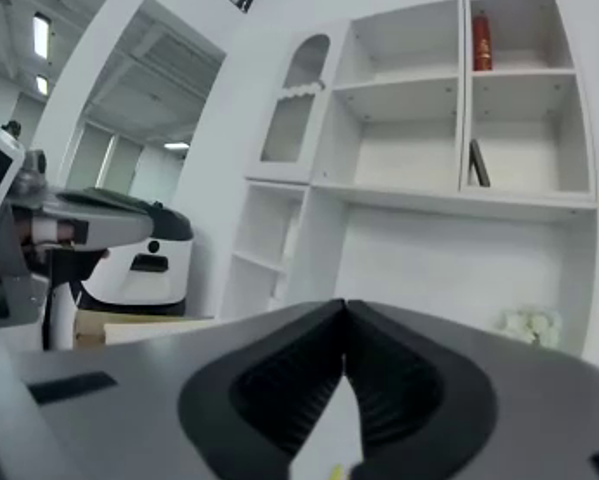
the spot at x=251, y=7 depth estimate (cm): 174.4
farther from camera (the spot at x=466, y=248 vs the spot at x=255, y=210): spot at x=255, y=210
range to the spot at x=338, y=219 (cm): 87.2
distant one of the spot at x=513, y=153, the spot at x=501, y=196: spot at x=513, y=153
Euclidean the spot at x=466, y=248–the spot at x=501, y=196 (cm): 28.4
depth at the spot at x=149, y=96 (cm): 334.7
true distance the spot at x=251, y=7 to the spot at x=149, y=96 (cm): 242.2
